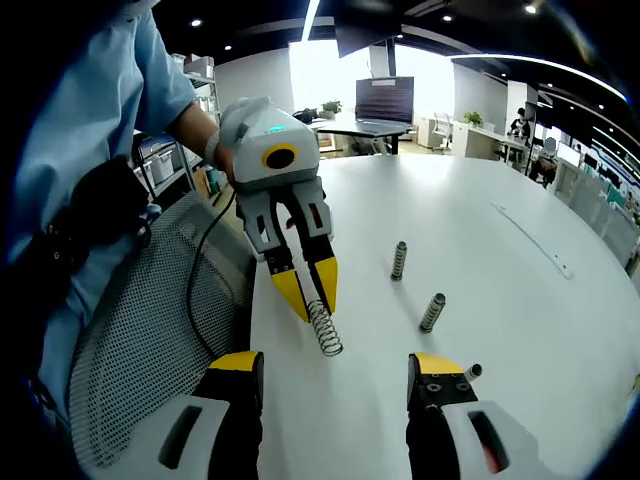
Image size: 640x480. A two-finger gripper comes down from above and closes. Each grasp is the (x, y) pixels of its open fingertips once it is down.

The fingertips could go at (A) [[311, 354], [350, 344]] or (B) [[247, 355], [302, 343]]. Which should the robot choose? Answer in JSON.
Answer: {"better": "A", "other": "misses"}

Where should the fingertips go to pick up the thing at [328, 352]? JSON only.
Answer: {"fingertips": [[309, 355], [349, 341]]}

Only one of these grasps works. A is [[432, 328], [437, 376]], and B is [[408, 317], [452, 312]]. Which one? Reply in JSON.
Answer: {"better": "B", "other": "misses"}

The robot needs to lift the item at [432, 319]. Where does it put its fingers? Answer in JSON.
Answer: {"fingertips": [[416, 307], [446, 322]]}

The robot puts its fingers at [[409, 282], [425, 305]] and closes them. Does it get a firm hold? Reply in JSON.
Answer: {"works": false, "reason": "misses"}

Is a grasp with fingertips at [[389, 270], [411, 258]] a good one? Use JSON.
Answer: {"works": true}

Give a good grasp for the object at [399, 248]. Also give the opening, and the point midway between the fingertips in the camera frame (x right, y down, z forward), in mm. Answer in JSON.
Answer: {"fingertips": [[385, 260], [411, 265]], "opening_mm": 36, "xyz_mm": [89, 10, 265]}

